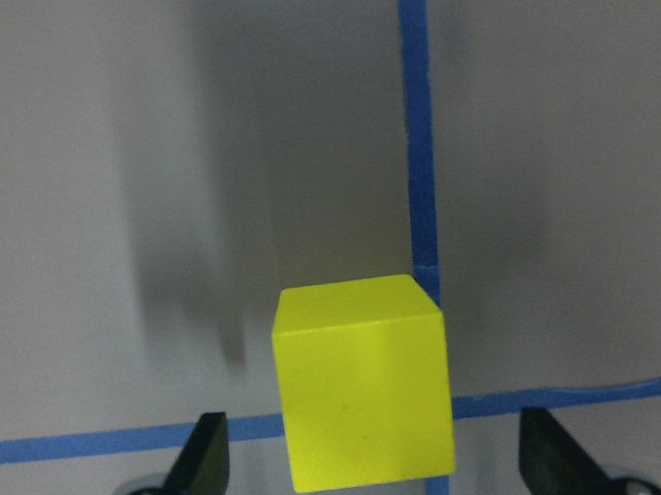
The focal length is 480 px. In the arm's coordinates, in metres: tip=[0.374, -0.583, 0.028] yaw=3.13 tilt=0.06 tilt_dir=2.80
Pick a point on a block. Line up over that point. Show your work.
Block: at (362, 355)
Spot straight below the gripper: (370, 420)
Error right in the image ~ -0.004 m
Error up in the image ~ 0.030 m
Image right, in the arm's axes = (cos(yaw), sin(yaw)) = (cos(3.13), sin(3.13)) = (-1.000, 0.012)
Image up, in the arm's axes = (-sin(yaw), cos(yaw)) = (-0.012, -1.000)
Move = error right * image right + error up * image up = -0.004 * (-1.000, 0.012) + 0.030 * (-0.012, -1.000) = (0.004, -0.030) m
Goal = tip + move = (0.374, -0.583) + (0.004, -0.030) = (0.378, -0.613) m
Length of the move = sqrt(0.004**2 + (-0.030)**2) = 0.030 m
Lined up before moving (within 0.02 m)? 0.030 >= 0.02, so no
